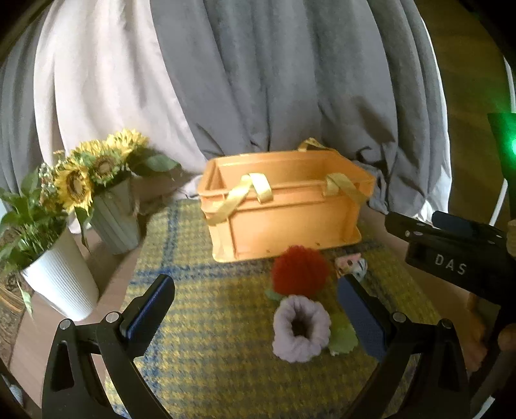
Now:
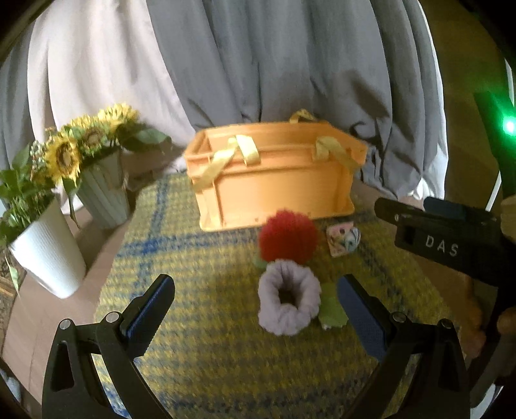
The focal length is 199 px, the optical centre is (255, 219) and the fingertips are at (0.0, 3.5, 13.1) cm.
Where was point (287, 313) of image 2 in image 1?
[300, 345]
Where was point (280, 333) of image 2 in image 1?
[292, 361]
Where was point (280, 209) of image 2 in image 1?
[293, 246]
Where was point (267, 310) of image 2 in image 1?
[281, 342]
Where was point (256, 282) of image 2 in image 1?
[270, 315]
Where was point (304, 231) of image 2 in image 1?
[315, 266]
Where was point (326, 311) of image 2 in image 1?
[335, 340]
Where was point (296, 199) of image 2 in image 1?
[306, 231]
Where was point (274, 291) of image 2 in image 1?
[287, 325]
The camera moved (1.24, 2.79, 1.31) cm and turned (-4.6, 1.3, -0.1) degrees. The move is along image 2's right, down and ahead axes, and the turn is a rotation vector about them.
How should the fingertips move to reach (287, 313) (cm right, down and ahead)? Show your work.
Match in image 1: (300, 345)
Lens distortion: too large to triangulate
Depth by eye ≈ 16.8 cm
Right of the camera ≈ 3.0 cm
Down from the camera ≈ 8.7 cm
From the fingertips = (right, down, depth) - fingertips = (3.0, 8.7, 16.8) - (0.0, 3.5, 13.1) = (3.0, 5.2, 3.7) cm
Between the fingers? no
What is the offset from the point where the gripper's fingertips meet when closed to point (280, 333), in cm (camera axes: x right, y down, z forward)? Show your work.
Match in image 1: (292, 361)
Lens distortion: too large to triangulate
Depth by eye ≈ 18.2 cm
Right of the camera ≈ 2.6 cm
Down from the camera ≈ 11.9 cm
From the fingertips = (right, down, depth) - fingertips = (2.6, 11.9, 18.2) - (0.0, 3.5, 13.1) = (2.6, 8.4, 5.1) cm
Between the fingers? no
